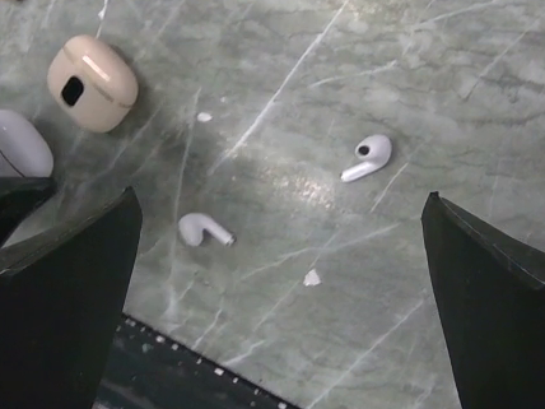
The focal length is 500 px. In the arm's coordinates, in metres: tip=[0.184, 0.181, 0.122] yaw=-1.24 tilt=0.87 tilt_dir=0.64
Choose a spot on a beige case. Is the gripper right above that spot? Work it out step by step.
Beige case: at (91, 82)
Going straight down, the gripper lands at: (364, 168)
Offset right in the image ≈ -0.149 m
Offset up in the image ≈ 0.046 m
Image right, in the arm's axes = (cos(yaw), sin(yaw)) = (cos(-1.24), sin(-1.24)) = (0.325, -0.946)
Image up, in the arm's axes = (-sin(yaw), cos(yaw)) = (0.946, 0.325)
Move = offset right × image right + offset up × image up = -0.149 × (0.325, -0.946) + 0.046 × (0.946, 0.325) = (-0.005, 0.156) m
New position = tip + move = (0.184, 0.181) + (-0.005, 0.156) = (0.179, 0.337) m
Length of the move = √((-0.005)² + 0.156²) = 0.156 m
Lined up (within 0.02 m)? 0.156 ≥ 0.02, so no
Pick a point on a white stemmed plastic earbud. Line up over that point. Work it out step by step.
White stemmed plastic earbud: at (373, 149)
Going straight down, the gripper lands at: (364, 168)
Offset right in the image ≈ 0.007 m
Offset up in the image ≈ 0.010 m
Image right, in the arm's axes = (cos(yaw), sin(yaw)) = (cos(-1.24), sin(-1.24)) = (0.325, -0.946)
Image up, in the arm's axes = (-sin(yaw), cos(yaw)) = (0.946, 0.325)
Move = offset right × image right + offset up × image up = 0.007 × (0.325, -0.946) + 0.010 × (0.946, 0.325) = (0.012, -0.003) m
New position = tip + move = (0.184, 0.181) + (0.012, -0.003) = (0.196, 0.178) m
Length of the move = √(0.012² + (-0.003)²) = 0.012 m
Already lined up (within 0.02 m)? 0.012 < 0.02, so yes
